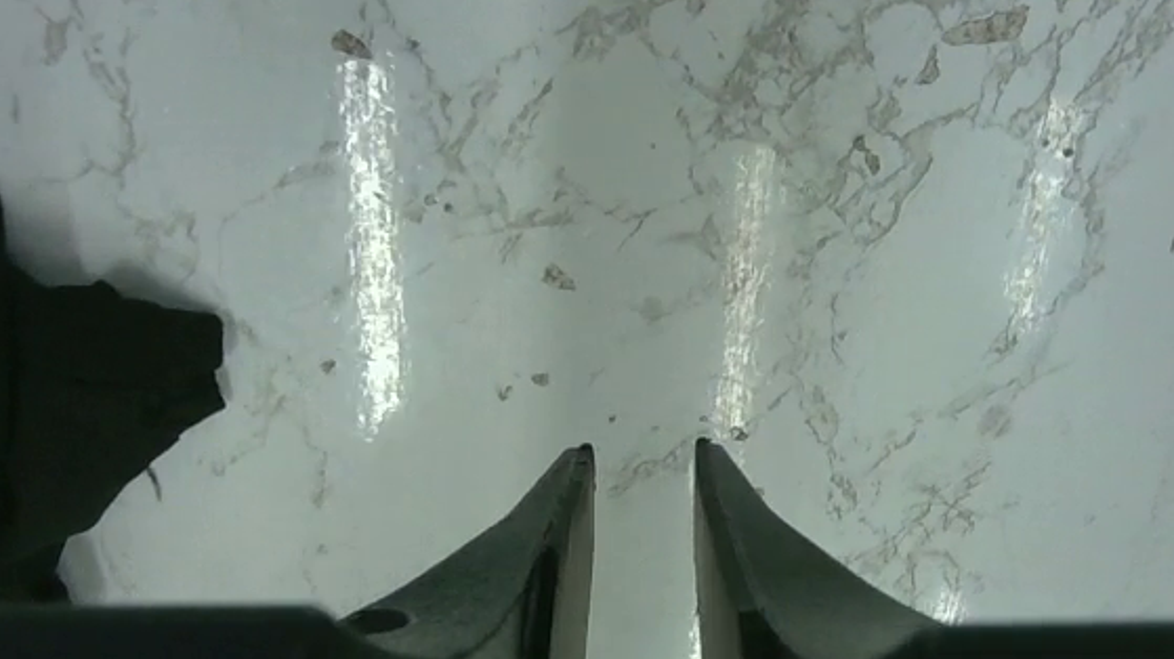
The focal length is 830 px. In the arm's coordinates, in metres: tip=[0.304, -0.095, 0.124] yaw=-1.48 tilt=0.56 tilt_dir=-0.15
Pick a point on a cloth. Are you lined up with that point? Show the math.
Cloth: at (95, 378)
Going straight down, the gripper lands at: (590, 303)
Gap right in the picture ~ -0.135 m
Gap up in the picture ~ -0.009 m
Picture right, in the arm's axes = (cos(yaw), sin(yaw)) = (cos(-1.48), sin(-1.48)) = (0.091, -0.996)
Picture up, in the arm's axes = (-sin(yaw), cos(yaw)) = (0.996, 0.091)
Move = gap right * picture right + gap up * picture up = -0.135 * (0.091, -0.996) + (-0.009) * (0.996, 0.091) = (-0.021, 0.134) m
Goal = tip + move = (0.304, -0.095) + (-0.021, 0.134) = (0.283, 0.039) m
Distance to move = sqrt((-0.021)**2 + 0.134**2) = 0.136 m
Lined up (within 0.02 m)? 0.136 >= 0.02, so no
